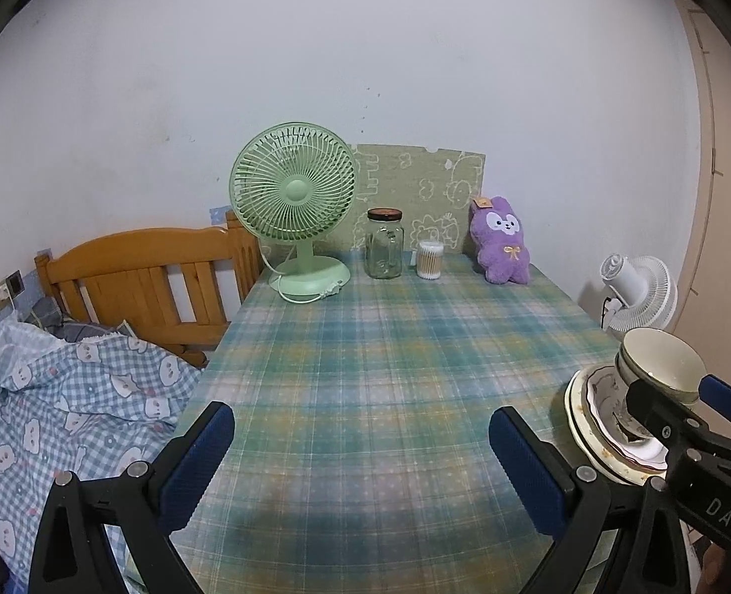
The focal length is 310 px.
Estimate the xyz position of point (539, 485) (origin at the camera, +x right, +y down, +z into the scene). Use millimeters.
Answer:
(50, 52, 64)

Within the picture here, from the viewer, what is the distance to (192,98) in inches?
21.64

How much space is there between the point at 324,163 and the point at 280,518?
477 mm

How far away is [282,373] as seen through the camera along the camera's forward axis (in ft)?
1.283

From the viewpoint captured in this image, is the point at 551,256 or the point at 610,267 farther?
the point at 551,256

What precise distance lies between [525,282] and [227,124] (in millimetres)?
800

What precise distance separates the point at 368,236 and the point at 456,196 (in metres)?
0.267

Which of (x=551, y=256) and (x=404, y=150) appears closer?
(x=404, y=150)

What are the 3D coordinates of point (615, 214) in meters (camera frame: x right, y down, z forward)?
(0.814, -0.283, 0.729)

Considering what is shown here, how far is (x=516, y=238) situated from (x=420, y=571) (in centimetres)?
66.5

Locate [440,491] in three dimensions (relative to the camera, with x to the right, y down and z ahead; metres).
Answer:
(0.072, 0.182, 0.241)

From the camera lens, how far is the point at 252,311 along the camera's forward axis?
0.534 meters

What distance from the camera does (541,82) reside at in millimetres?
562

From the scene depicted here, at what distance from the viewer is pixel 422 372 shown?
396 mm

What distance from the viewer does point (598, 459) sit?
0.206m

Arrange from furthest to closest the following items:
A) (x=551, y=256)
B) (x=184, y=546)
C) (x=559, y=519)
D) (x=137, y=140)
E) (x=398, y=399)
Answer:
(x=551, y=256) > (x=137, y=140) > (x=398, y=399) > (x=184, y=546) > (x=559, y=519)

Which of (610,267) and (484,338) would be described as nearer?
(484,338)

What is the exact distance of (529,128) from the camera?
62.6cm

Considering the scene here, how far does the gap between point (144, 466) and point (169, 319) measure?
92.0cm

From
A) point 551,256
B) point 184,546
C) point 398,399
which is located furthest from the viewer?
point 551,256

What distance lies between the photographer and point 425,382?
0.379 m

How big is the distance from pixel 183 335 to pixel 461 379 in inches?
32.29

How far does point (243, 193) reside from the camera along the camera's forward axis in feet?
1.492
